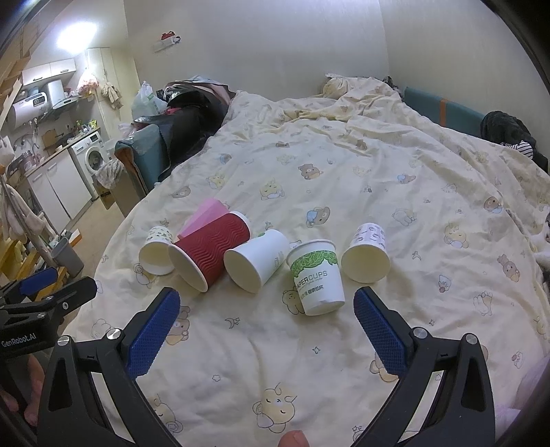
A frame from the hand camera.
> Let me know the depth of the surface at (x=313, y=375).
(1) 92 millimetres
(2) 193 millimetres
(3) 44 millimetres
2
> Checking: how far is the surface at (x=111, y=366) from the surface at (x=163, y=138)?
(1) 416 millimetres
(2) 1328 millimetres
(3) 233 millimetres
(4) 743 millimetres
4
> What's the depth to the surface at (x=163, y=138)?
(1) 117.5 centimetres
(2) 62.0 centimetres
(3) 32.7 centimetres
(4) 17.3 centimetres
2
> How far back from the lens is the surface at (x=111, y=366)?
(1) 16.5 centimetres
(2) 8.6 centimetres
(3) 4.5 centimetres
3
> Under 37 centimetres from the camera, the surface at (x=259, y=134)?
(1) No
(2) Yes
1
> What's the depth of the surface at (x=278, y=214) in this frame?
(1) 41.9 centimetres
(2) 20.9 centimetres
1
